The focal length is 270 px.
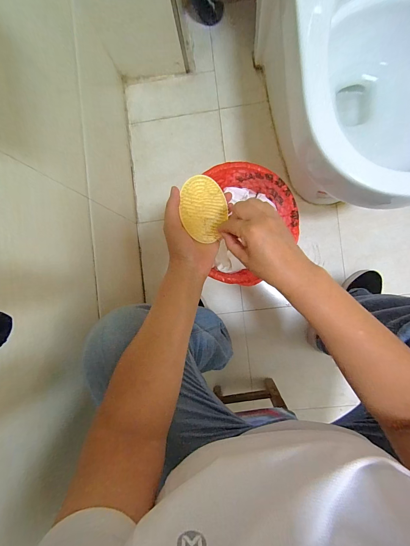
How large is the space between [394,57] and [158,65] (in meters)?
0.614

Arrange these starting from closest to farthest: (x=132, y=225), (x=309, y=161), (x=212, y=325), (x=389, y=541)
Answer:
1. (x=389, y=541)
2. (x=309, y=161)
3. (x=212, y=325)
4. (x=132, y=225)

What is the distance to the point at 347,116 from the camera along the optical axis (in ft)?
2.120

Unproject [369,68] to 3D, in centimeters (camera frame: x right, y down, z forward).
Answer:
(33.5, -41.8, 55.1)

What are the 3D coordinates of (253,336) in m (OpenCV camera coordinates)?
(0.144, 0.191, 0.809)

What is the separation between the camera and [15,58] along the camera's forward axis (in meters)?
0.377

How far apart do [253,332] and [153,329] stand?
1.751 feet

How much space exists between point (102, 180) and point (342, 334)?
0.572 m

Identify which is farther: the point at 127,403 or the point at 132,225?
the point at 132,225

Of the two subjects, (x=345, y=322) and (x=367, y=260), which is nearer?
(x=345, y=322)

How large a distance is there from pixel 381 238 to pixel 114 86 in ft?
2.907

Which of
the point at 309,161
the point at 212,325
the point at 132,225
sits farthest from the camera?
the point at 132,225

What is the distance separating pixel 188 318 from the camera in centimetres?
35.1

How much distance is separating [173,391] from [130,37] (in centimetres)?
91.8

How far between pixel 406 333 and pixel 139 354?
390 mm

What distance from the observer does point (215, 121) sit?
81.0 cm

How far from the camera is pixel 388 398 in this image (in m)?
0.285

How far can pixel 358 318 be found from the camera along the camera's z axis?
29.4 cm

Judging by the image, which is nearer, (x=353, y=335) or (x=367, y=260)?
(x=353, y=335)

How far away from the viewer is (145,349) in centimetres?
32.3

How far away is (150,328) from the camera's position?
333 mm

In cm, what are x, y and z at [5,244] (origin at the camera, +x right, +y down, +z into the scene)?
(-24.2, -3.5, 32.7)

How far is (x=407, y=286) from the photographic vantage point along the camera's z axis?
0.774m
